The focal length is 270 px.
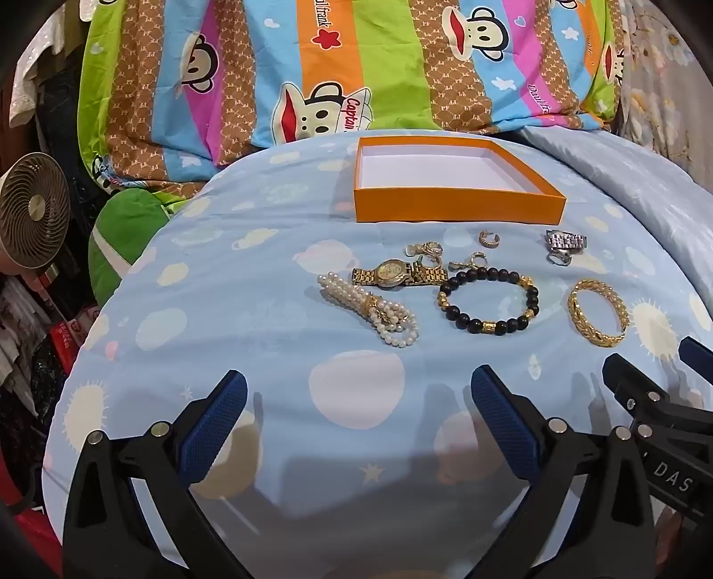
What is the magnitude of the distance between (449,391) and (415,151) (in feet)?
1.148

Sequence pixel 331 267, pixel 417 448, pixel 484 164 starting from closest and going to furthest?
pixel 417 448
pixel 331 267
pixel 484 164

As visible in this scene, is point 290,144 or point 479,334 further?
point 290,144

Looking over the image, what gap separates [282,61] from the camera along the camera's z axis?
0.410m

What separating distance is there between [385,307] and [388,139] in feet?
1.008

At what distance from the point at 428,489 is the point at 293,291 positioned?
0.143m

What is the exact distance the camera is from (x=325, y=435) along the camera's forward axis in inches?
4.39

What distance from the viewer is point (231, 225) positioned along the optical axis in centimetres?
26.3

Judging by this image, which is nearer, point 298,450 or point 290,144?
point 298,450

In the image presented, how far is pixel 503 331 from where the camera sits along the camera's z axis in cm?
13.7

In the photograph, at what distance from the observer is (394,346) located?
0.143 meters

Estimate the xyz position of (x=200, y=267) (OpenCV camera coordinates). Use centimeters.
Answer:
(-13.9, -2.0, 21.5)

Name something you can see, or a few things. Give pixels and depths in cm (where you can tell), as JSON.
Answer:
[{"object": "patterned quilt", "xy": [290, 67], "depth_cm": 41.8}, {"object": "lone ring", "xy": [484, 239]}, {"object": "blue bedsheet", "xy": [249, 275], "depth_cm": 19.8}]

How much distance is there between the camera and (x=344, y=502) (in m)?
0.089

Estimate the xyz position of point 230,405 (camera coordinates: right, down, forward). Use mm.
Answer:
(-50, 46, 93)

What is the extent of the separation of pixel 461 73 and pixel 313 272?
621 millimetres

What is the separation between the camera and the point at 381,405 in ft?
0.394

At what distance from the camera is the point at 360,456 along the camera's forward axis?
4.07 inches
